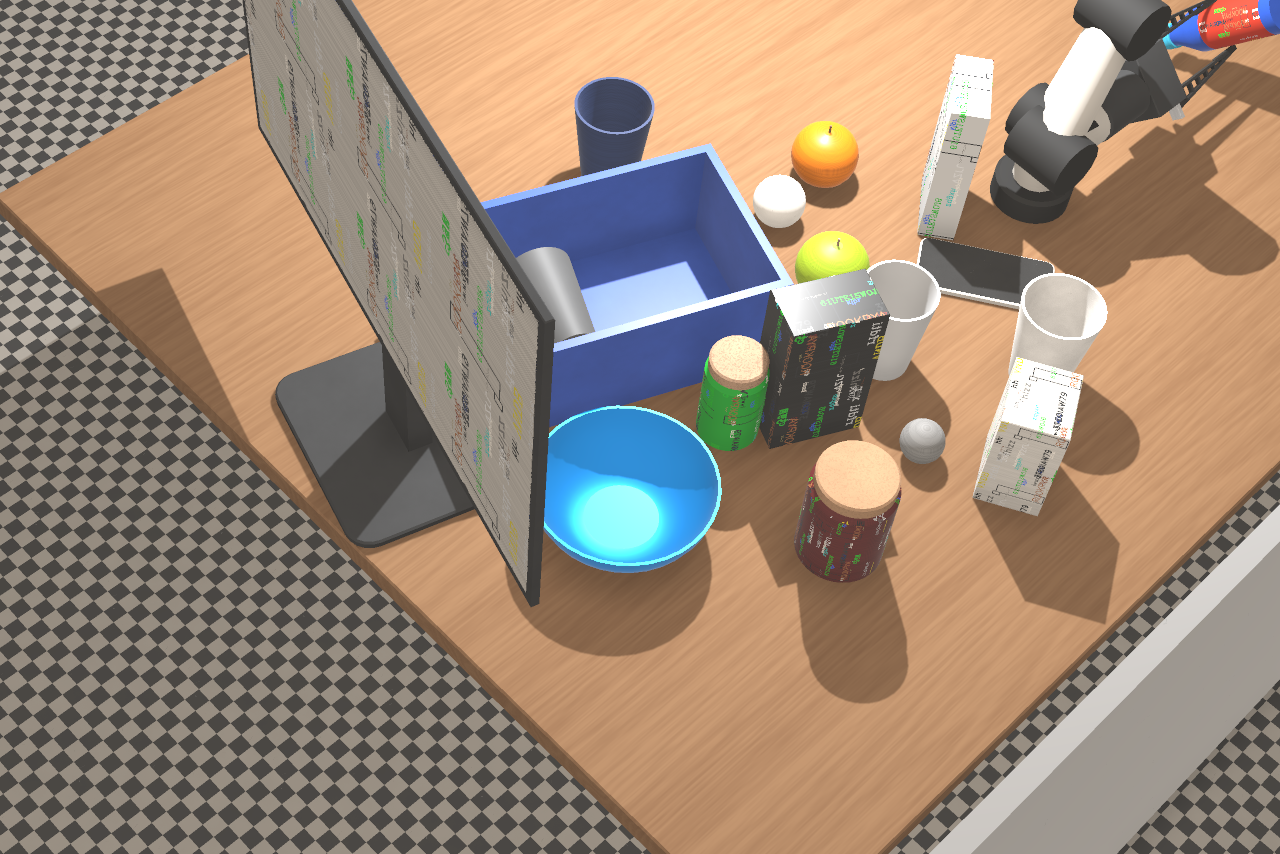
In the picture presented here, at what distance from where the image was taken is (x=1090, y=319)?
191.4 cm

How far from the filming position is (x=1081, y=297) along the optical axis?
1.915m

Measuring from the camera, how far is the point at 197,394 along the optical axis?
188.5 cm

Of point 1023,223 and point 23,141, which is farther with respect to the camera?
point 23,141

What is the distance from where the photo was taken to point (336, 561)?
8.233 feet

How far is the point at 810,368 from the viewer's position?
5.909 ft

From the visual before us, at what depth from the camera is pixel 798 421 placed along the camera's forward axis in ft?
6.134

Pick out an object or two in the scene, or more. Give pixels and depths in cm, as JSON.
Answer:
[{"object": "ball", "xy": [779, 201], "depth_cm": 202.4}]

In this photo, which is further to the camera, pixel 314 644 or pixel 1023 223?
pixel 314 644

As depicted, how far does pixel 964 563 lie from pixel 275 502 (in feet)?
3.538

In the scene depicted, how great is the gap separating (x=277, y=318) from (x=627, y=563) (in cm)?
47.7

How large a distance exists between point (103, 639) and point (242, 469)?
303 mm

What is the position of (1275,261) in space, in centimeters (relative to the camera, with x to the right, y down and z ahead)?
(69.4, -18.1, 209.1)

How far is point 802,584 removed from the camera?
1.804m

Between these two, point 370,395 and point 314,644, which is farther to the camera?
point 314,644

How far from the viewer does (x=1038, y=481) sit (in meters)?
1.826

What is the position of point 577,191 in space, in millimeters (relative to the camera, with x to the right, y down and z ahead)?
(-63, -237, 1929)

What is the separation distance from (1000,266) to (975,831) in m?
0.863
